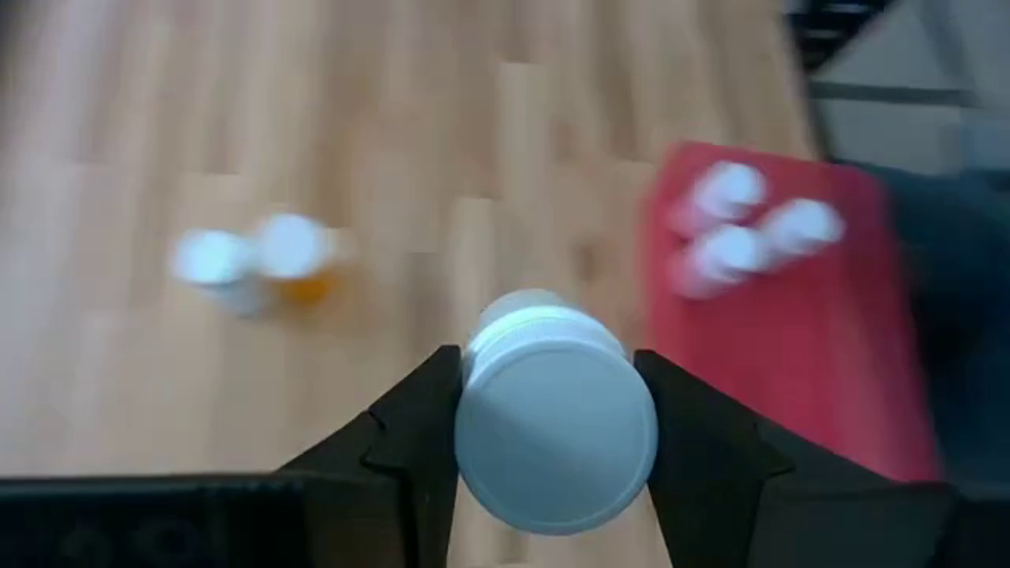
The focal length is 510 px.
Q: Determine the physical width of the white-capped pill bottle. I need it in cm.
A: 3.5
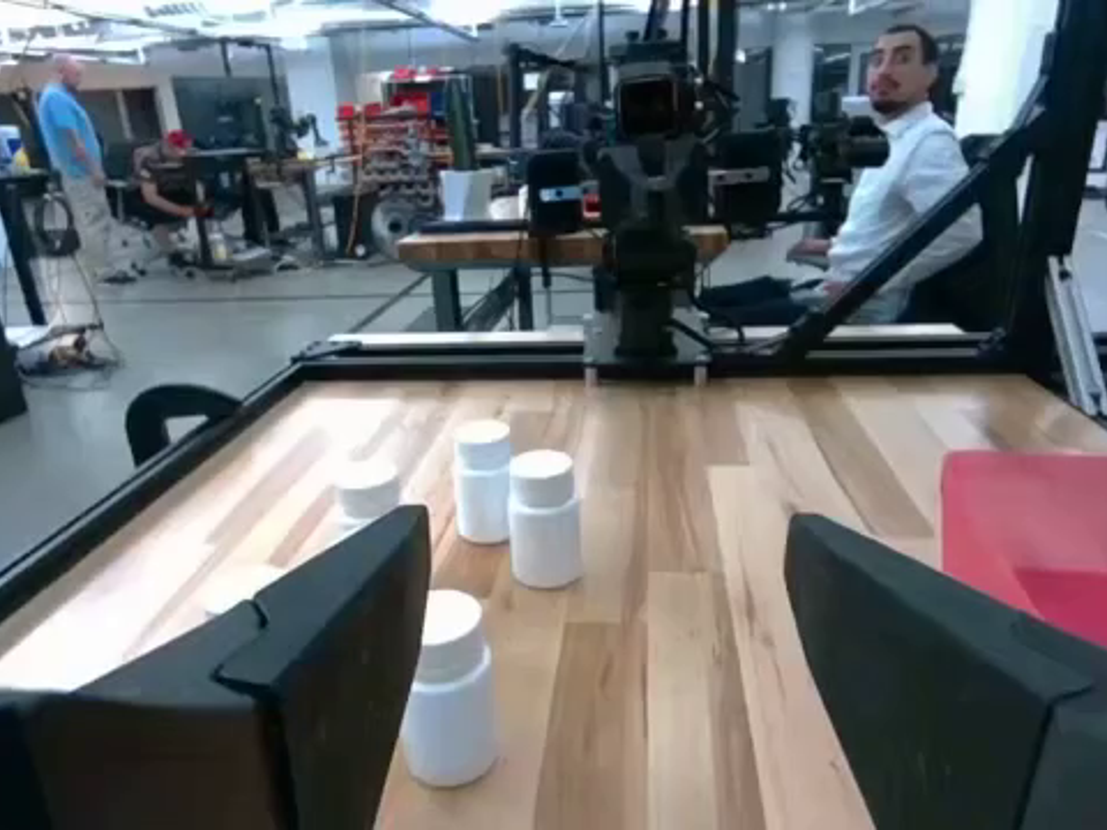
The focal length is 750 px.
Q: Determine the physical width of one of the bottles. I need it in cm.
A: 4.0
